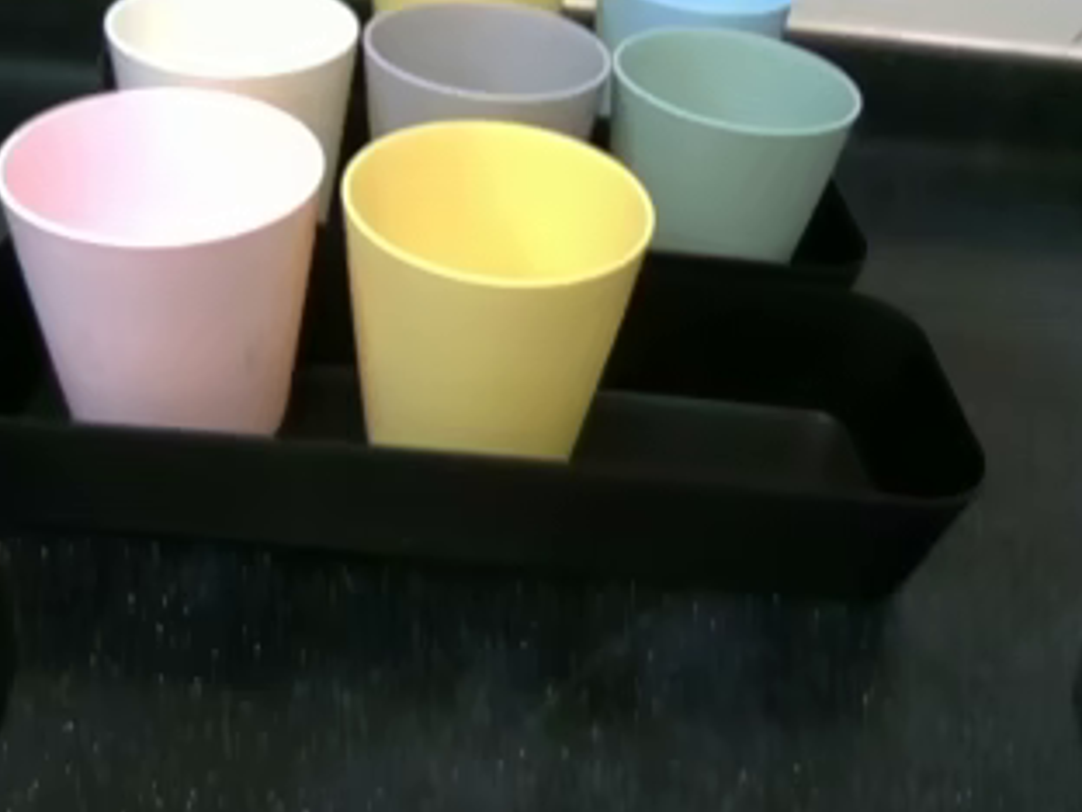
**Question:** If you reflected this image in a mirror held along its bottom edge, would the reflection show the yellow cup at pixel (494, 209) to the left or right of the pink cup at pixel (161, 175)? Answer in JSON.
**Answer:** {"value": "right"}

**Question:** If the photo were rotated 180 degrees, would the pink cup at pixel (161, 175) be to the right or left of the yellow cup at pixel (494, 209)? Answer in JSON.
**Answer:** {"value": "right"}

